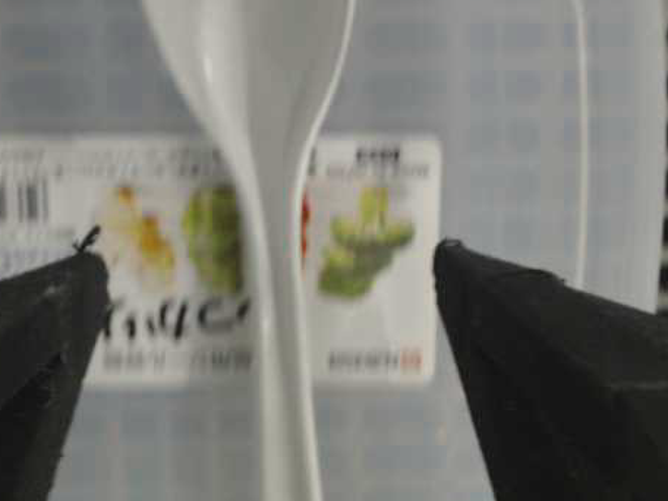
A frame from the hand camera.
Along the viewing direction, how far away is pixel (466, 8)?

7.6 inches.

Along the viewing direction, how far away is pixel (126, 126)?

7.5 inches.

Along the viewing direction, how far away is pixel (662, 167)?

8.0 inches.

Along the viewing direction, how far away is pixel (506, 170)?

7.9 inches.

